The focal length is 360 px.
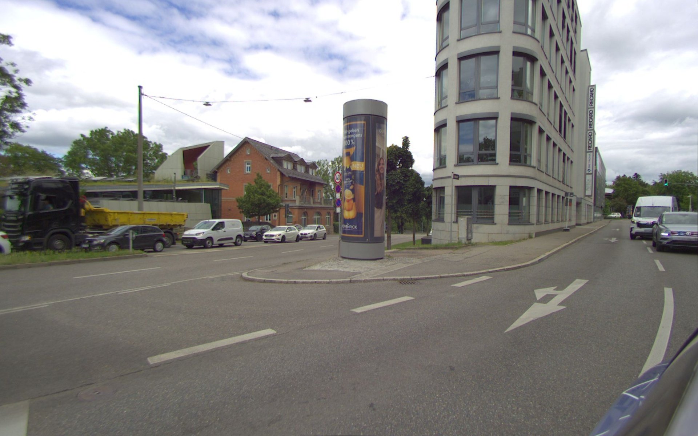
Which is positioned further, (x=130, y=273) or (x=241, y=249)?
(x=241, y=249)

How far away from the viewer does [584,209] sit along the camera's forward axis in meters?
43.7

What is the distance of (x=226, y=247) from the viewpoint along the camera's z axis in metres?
23.1

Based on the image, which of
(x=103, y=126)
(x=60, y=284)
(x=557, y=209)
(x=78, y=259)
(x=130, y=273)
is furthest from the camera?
(x=103, y=126)

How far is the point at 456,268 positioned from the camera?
9.68 metres

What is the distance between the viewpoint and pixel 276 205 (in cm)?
4263

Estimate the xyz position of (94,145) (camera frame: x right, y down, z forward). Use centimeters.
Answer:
(-3986, -1043, 5752)

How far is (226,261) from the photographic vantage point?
52.3 feet

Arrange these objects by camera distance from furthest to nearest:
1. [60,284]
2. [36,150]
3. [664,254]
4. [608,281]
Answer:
[36,150] > [664,254] > [60,284] > [608,281]

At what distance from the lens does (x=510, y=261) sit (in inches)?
409

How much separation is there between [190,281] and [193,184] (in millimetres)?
32808

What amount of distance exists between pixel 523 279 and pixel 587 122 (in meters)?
45.9

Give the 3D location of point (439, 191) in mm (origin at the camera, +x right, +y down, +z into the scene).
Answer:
(5825, -1301, 22014)

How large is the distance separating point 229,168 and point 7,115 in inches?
1358

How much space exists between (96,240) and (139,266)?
17.7ft

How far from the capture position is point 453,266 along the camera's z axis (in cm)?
987

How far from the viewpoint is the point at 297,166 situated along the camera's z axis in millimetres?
55007

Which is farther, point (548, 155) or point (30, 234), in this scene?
point (548, 155)

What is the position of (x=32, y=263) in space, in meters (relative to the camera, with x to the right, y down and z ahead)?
(-10.80, 1.65, 12.51)

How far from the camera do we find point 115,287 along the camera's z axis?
31.0 feet

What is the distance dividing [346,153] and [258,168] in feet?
137

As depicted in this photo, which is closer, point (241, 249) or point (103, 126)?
point (241, 249)

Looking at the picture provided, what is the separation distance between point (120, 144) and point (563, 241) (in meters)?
63.8
